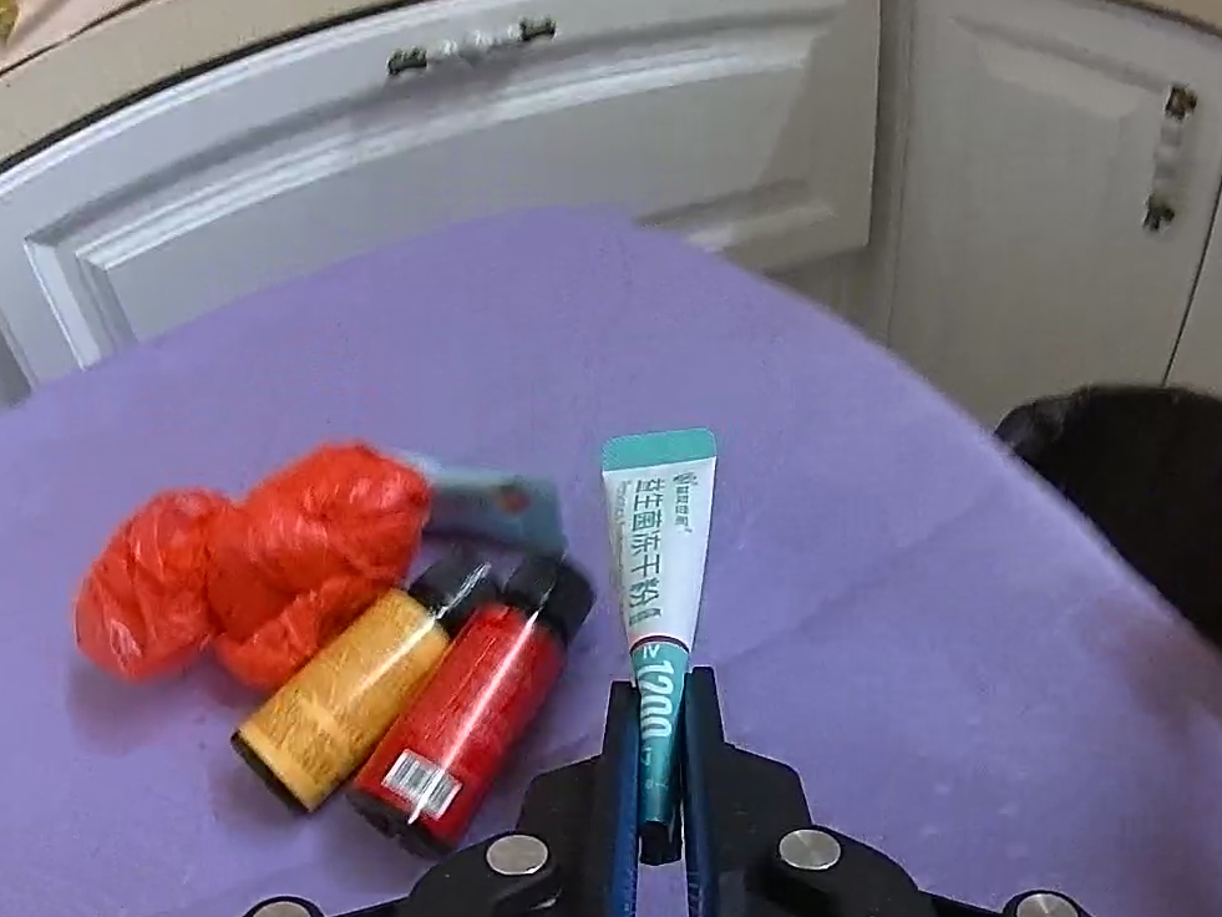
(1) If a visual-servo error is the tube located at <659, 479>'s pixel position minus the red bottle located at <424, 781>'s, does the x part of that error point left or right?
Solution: right
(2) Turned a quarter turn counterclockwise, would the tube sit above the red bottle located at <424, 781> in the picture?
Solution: yes
